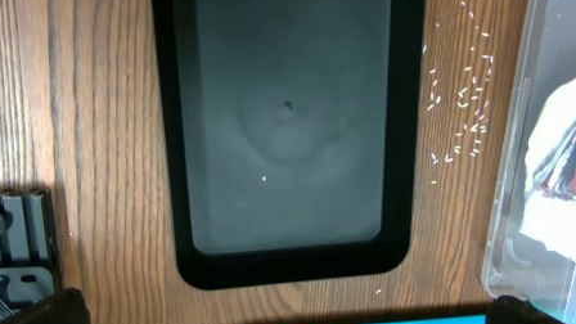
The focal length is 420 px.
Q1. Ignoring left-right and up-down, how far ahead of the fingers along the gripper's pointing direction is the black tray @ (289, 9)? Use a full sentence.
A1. Counting only the direction the gripper points, the black tray @ (289, 9) is ahead of the jaw tips by 26.4 centimeters.

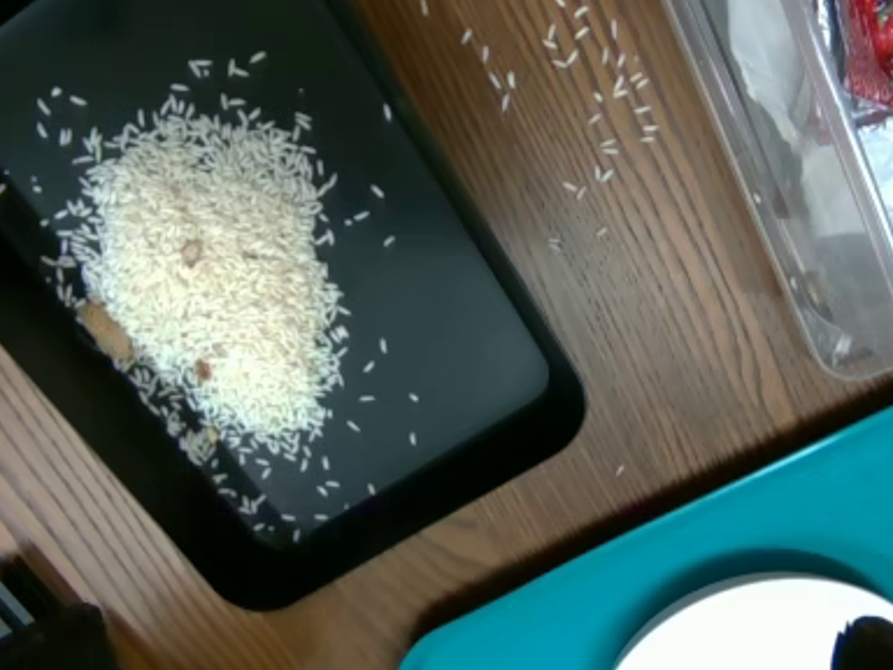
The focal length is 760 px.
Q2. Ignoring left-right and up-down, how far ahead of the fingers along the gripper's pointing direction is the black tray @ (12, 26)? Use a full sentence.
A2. Counting only the direction the gripper points, the black tray @ (12, 26) is ahead of the jaw tips by 25.3 centimeters.

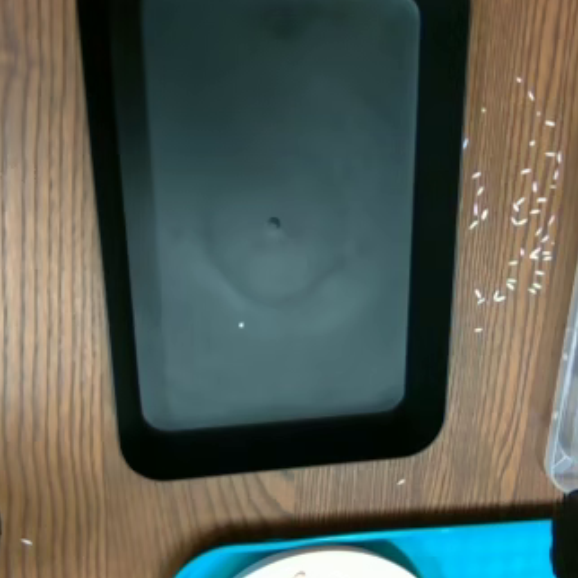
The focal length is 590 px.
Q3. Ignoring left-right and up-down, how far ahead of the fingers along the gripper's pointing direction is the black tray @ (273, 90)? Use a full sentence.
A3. Counting only the direction the gripper points, the black tray @ (273, 90) is ahead of the jaw tips by 26.4 centimeters.

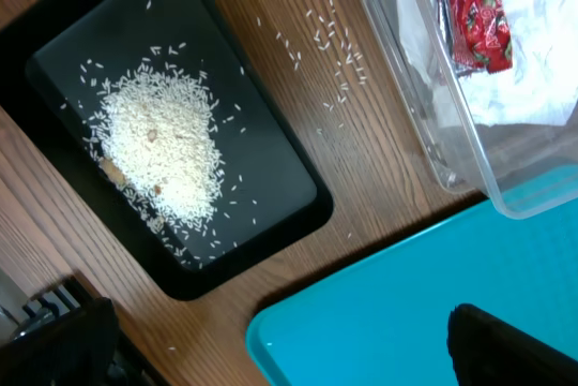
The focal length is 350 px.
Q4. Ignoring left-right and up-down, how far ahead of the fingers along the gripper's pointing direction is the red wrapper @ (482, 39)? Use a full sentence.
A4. Counting only the direction the gripper points, the red wrapper @ (482, 39) is ahead of the jaw tips by 23.0 centimeters.

